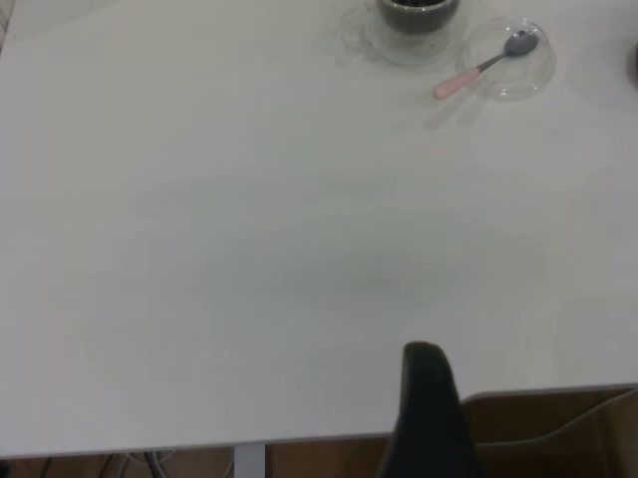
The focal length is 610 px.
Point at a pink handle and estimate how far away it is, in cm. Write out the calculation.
Position in the image: (455, 84)
Edges: (433, 95), (480, 72)
Span in pixels = √((480 − 433)² + (95 − 72)²) = 52 px
Actual span ≈ 4.9 cm
Distance from the camera = focal length × actual span / span in pixels = 610 × 4.9 / 52 = 57.5 cm
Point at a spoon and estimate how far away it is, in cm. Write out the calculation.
Position in the image: (521, 42)
Edges: (434, 90), (536, 35)
Span in pixels = √((536 − 434)² + (90 − 35)²) = 116 px
Actual span ≈ 11.3 cm
Distance from the camera = focal length × actual span / span in pixels = 610 × 11.3 / 116 = 59.4 cm
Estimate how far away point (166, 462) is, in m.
1.244
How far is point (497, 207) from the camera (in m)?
0.523
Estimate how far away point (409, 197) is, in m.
0.535
